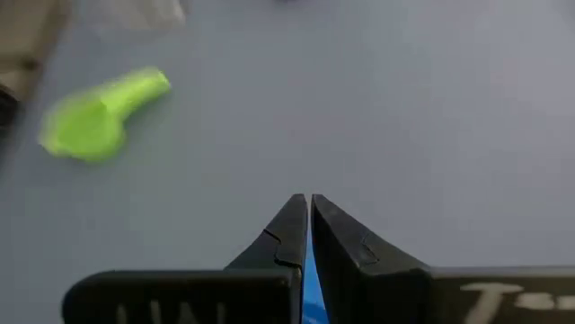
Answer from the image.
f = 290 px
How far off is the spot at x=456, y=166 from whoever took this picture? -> 28.1 cm.
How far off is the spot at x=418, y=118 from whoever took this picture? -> 30.5 cm.
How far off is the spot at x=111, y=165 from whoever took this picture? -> 31.4 cm.
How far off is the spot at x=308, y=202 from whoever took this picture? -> 26.4 cm.
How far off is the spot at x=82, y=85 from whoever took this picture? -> 36.3 cm.
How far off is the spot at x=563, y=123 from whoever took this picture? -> 28.9 cm.
